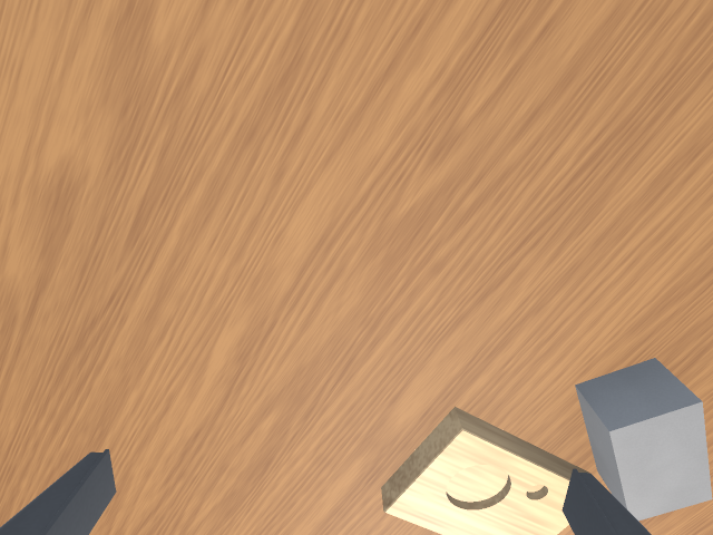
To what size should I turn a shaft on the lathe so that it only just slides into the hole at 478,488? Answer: 32mm
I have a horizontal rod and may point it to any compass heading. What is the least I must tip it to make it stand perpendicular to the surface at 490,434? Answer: 0°
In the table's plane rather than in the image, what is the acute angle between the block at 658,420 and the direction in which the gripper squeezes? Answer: 64°
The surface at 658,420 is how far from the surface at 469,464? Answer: 81mm
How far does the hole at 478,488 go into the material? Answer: 4mm
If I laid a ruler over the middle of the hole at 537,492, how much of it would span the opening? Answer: 11mm
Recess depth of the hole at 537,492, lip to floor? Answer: 4mm
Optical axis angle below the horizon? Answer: 65°
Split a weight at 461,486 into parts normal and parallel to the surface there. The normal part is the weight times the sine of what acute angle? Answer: 90°
